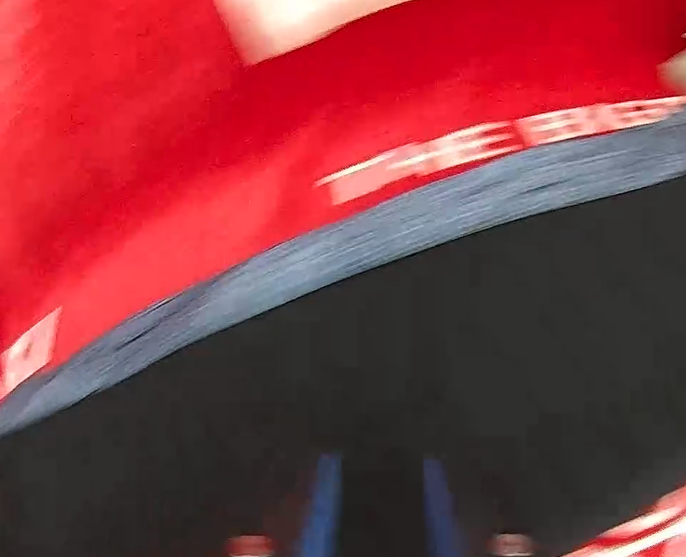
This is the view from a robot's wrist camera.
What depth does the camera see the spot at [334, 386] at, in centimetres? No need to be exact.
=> Its depth is about 17 centimetres.
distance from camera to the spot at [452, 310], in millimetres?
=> I'd say 175 millimetres.
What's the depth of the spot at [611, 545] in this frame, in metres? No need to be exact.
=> The spot at [611, 545] sits about 0.12 metres away.
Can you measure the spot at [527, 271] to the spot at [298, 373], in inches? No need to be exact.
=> It comes to 4 inches.
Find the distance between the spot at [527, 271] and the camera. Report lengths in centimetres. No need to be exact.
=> The depth is 18 centimetres.
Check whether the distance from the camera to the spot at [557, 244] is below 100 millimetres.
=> no
